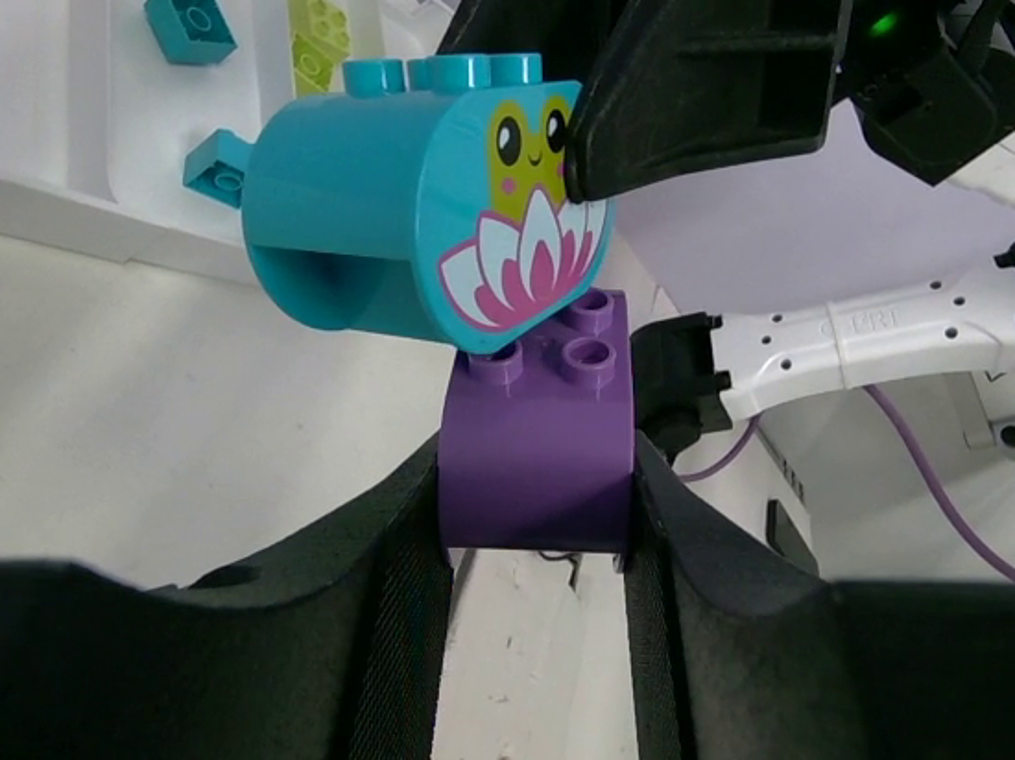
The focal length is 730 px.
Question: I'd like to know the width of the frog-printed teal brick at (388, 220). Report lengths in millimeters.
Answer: 51 millimeters.

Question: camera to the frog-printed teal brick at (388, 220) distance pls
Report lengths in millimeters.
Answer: 94 millimeters.

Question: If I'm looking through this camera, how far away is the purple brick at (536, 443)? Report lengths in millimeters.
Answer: 121 millimeters.

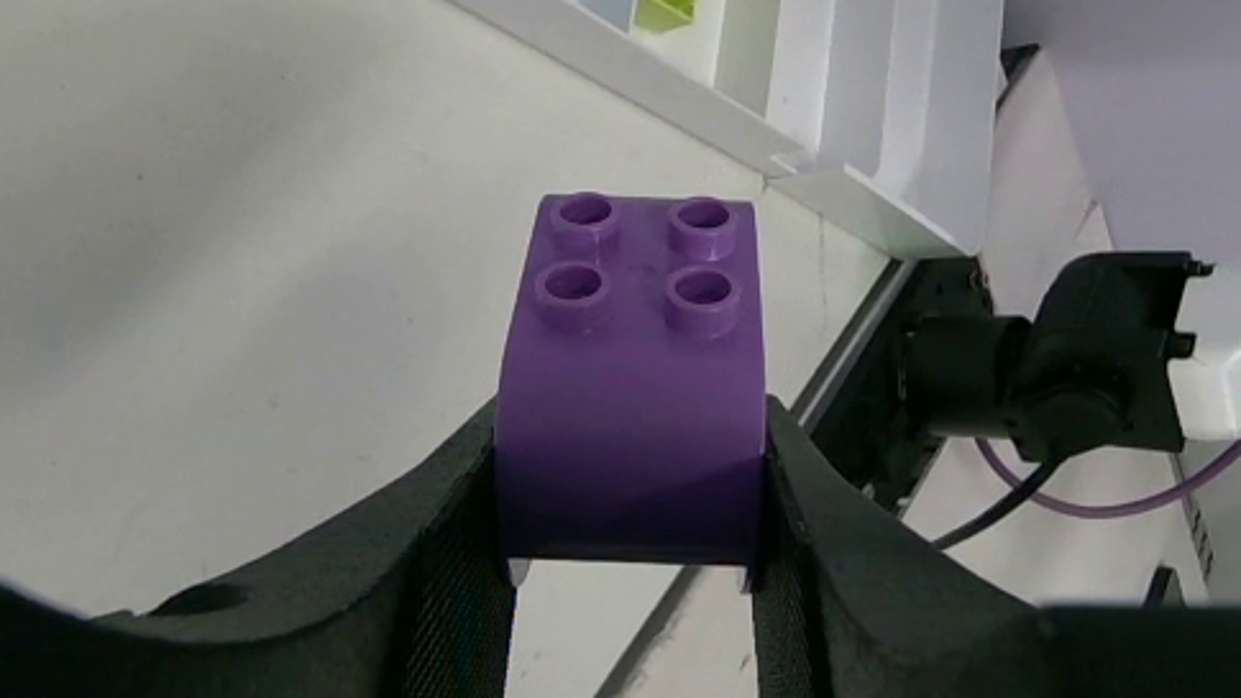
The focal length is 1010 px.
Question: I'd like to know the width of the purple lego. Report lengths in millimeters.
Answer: 32 millimeters.

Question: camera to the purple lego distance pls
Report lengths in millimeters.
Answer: 121 millimeters.

